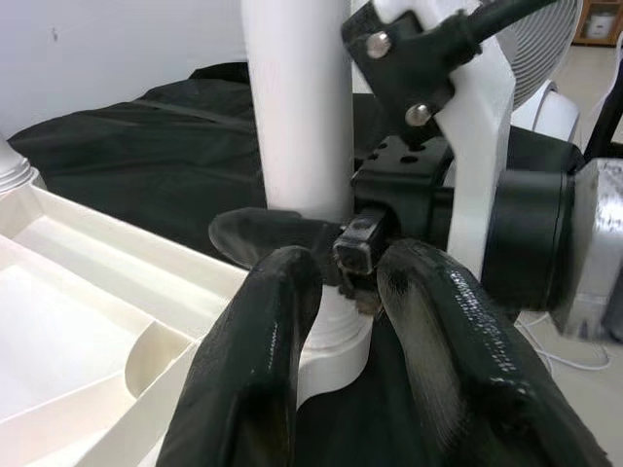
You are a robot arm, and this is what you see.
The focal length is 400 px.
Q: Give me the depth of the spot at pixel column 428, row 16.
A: around 8.8 centimeters
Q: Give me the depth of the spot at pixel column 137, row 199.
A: around 35.1 centimeters
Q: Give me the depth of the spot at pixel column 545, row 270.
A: around 10.9 centimeters
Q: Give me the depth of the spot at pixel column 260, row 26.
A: around 11.7 centimeters
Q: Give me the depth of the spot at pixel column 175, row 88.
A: around 62.9 centimeters
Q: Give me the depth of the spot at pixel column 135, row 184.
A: around 37.4 centimeters
